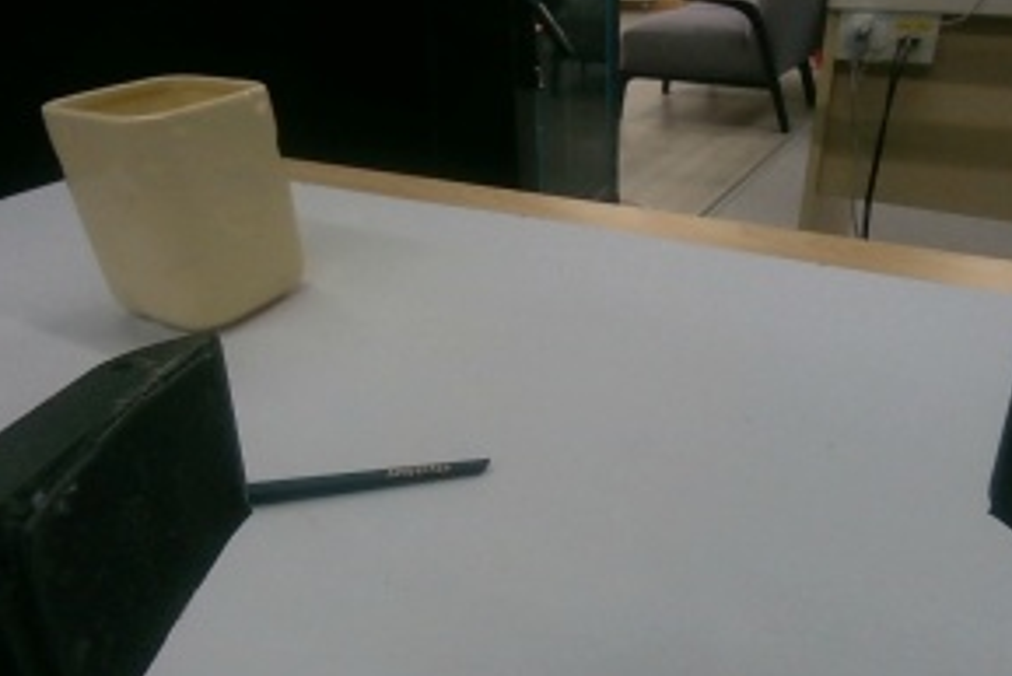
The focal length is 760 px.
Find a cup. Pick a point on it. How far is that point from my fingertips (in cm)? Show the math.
Where the fingertips would meet: pixel (622, 422), depth ≈ 11.2 cm
Cup: pixel (162, 141), depth ≈ 33.6 cm
Ahead = object depth - fingertip depth = 33.6 - 11.2 = 22.4 cm
Right of the fingertips ≈ -18.6 cm
Down from the fingertips ≈ -11.1 cm
Distance = √(ahead² + right² + down²) = √(22.4² + (-18.6)² + (-11.1)²) = 31.2 cm
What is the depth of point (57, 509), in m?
0.06
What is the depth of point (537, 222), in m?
0.52
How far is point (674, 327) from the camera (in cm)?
38.4
